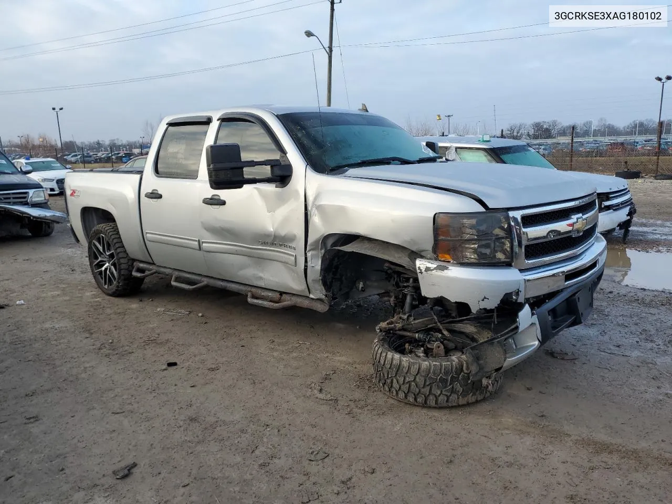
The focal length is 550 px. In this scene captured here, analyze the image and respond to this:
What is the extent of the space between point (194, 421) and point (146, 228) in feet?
8.31

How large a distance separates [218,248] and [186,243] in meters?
0.43

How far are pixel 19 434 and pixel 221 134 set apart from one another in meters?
2.69

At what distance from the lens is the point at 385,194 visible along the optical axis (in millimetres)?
3379

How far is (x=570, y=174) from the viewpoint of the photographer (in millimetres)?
4605

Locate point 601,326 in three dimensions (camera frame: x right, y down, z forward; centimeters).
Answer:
(231, 65, 480)

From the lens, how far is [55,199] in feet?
58.7

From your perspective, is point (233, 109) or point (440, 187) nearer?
point (440, 187)

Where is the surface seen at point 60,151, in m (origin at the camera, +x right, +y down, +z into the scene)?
(-34.00, -12.35, 67.94)

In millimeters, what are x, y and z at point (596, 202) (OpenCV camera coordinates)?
(1958, -369, 4133)

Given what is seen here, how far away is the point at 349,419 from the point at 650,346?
261 centimetres

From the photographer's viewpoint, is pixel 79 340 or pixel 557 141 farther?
pixel 557 141

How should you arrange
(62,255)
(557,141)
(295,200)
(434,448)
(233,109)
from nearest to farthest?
1. (434,448)
2. (295,200)
3. (233,109)
4. (62,255)
5. (557,141)

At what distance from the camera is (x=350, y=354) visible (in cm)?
433

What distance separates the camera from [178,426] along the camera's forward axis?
326 cm

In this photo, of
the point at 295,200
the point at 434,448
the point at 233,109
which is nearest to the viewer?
the point at 434,448

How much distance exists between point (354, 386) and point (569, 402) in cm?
137

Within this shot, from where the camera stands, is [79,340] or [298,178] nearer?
[298,178]

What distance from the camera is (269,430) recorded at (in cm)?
319

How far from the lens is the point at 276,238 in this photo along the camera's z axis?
161 inches

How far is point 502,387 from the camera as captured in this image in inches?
145

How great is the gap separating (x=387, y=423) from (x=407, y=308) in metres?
0.73

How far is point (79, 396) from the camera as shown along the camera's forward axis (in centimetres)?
368
